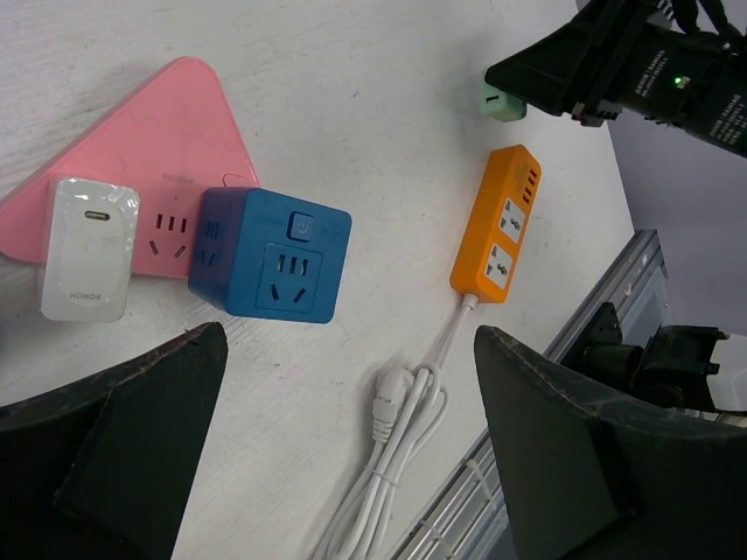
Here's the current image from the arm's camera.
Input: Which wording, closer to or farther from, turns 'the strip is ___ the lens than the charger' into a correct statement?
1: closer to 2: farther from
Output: 2
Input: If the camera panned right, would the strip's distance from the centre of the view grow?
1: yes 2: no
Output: 2
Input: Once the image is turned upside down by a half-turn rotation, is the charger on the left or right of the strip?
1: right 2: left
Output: 1
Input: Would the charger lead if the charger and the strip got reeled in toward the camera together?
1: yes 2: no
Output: 1
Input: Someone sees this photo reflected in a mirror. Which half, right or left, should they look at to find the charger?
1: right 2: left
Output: 1
